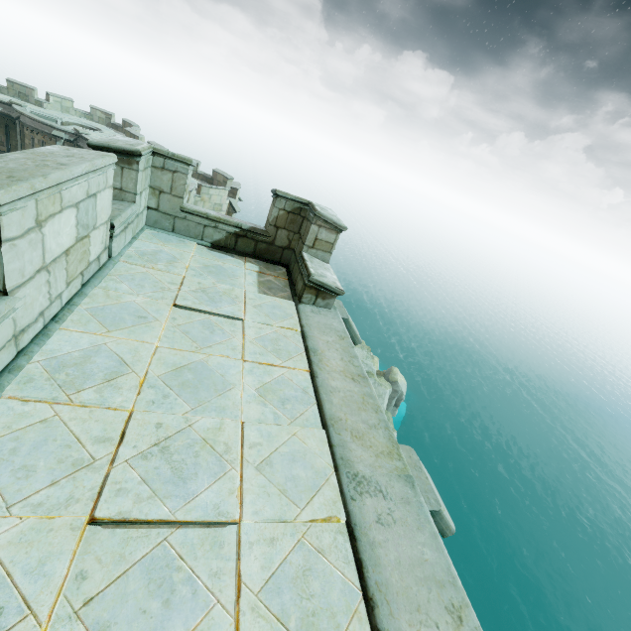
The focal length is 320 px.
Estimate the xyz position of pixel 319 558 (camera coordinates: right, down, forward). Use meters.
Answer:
(0.03, 1.69, 2.21)

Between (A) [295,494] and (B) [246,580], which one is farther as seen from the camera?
(A) [295,494]

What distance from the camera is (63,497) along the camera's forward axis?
78.0 inches

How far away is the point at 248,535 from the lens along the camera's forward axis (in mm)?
2173

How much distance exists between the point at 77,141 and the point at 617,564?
253 ft

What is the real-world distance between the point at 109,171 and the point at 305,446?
380 centimetres

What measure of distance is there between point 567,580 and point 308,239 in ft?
186

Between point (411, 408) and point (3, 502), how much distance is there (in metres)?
49.4

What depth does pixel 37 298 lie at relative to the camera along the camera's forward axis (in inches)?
109

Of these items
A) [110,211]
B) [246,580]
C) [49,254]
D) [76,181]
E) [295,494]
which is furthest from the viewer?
[110,211]

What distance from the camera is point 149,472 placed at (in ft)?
7.42

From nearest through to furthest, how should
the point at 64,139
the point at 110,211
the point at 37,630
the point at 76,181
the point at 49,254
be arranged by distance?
the point at 37,630, the point at 49,254, the point at 76,181, the point at 110,211, the point at 64,139

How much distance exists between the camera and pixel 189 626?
172 cm

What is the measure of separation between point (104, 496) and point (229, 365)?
64.7 inches

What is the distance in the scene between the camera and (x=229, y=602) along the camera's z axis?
1856 mm

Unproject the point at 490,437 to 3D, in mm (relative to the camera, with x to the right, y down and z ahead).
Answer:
(27104, 18829, 49157)

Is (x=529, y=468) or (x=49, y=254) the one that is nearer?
(x=49, y=254)

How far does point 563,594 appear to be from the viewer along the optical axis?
126ft

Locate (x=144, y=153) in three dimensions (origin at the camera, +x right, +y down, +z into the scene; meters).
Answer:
(-2.54, -2.40, 4.70)

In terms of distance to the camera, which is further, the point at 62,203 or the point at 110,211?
the point at 110,211

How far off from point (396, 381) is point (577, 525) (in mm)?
33413

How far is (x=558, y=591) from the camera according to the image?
38.5m

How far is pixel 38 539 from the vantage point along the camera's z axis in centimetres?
177
